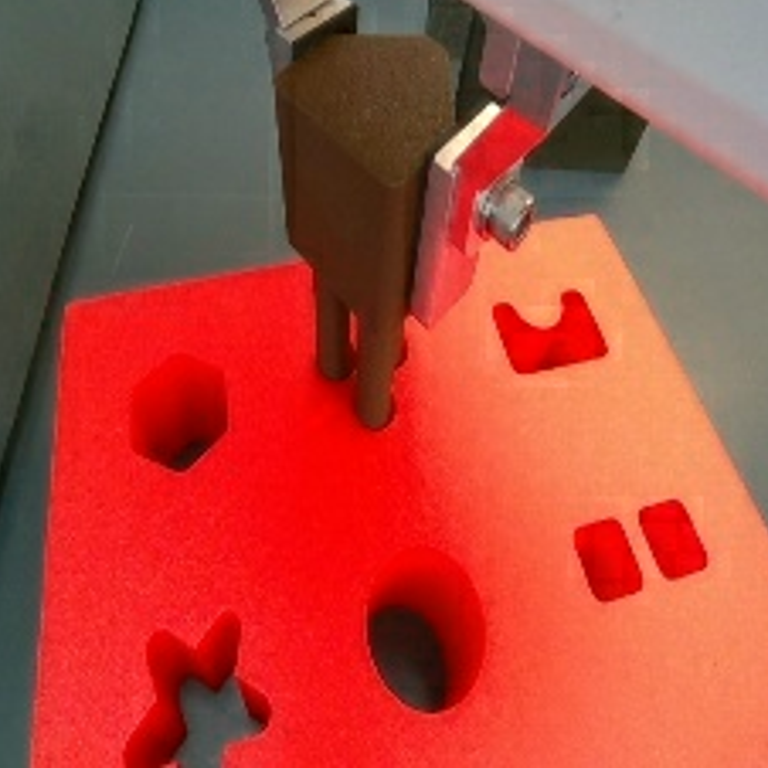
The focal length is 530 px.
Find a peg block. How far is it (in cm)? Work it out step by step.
Pixel: (599, 606)
Endpoints: (52, 492), (745, 492)
Size in the image = 745 - 52 = 693 px
Actual size ~ 23.1 cm
Distance from the camera = focal length * actual size / size in the image = 530 * 23.1 / 693 = 17.7 cm
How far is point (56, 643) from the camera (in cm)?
14.5
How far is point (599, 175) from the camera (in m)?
0.334
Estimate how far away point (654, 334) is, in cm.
21.2
